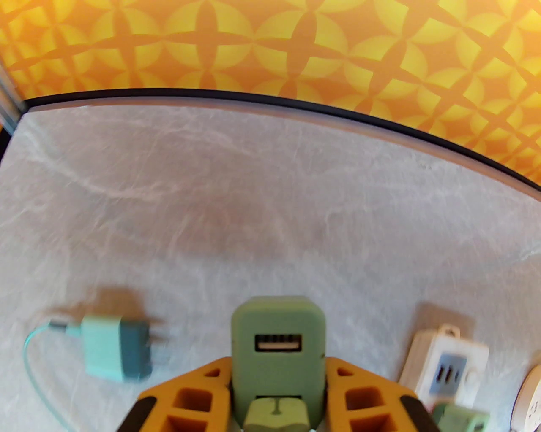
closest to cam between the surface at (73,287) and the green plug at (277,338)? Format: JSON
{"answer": "green plug at (277,338)"}
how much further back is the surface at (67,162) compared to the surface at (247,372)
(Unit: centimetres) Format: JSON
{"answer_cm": 13.3}
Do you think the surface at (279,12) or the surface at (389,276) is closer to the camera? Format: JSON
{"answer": "surface at (279,12)"}
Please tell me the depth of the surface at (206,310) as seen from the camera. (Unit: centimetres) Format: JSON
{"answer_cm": 18.4}
